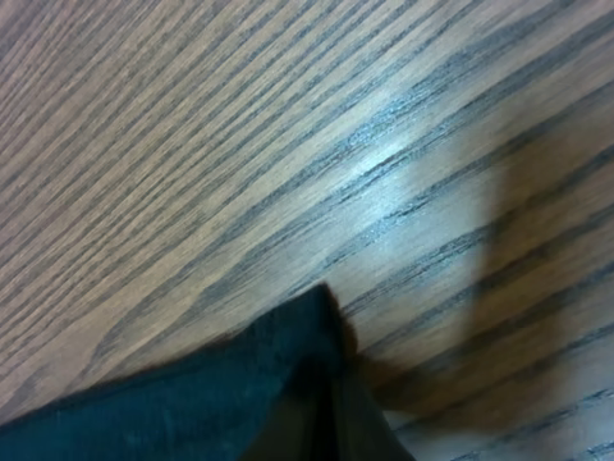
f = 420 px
Q1. Could you estimate how far pixel (574,19) is from the camera? Use inches.
A1. approximately 2.8 inches

Q2. What is the distance between the camera and pixel (225,404)? Use inches.
A2. approximately 4.4 inches

Q3. please estimate depth for pixel (3,348)
Use inches.
A3. approximately 5.6 inches

Q4. Pixel (516,304) vs pixel (137,59): is the first one farther from the camera? Answer yes or no.
A4. no

Q5. How far is pixel (574,19) from pixel (3,348)? Use inches.
A5. approximately 7.2 inches

Q6. What's the depth of pixel (234,103) in this frame? Use inches.
A6. approximately 3.9 inches

Q7. How far off is pixel (516,304) from pixel (225,404)? Use inches.
A7. approximately 3.0 inches

